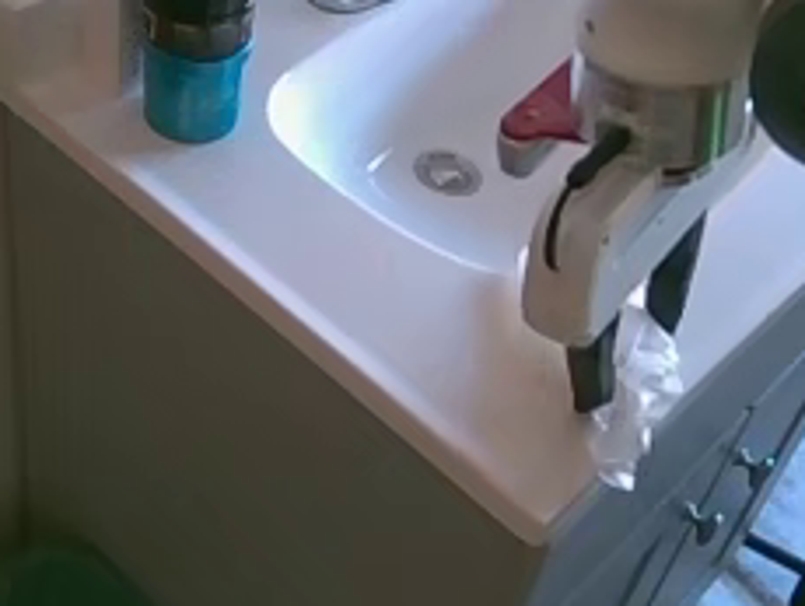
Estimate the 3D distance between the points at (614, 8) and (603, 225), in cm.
9.8
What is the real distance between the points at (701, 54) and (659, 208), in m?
0.100
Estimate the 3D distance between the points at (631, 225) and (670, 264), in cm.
13.2
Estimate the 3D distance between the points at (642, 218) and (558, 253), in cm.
6.4
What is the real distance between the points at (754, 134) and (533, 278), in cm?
18.9
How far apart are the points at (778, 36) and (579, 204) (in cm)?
13.6
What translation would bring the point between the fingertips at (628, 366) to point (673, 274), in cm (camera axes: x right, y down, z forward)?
2.6, -5.2, -0.2
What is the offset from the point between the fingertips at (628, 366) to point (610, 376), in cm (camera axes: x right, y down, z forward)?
-2.0, -0.1, -5.5
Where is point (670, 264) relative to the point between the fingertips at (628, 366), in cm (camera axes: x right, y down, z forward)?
2.3, -5.8, -0.5
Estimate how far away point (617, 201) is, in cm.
64.4
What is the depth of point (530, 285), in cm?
66.4
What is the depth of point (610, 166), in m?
0.648
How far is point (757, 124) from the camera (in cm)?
76.4
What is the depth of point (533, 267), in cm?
65.8
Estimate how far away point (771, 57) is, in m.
0.540
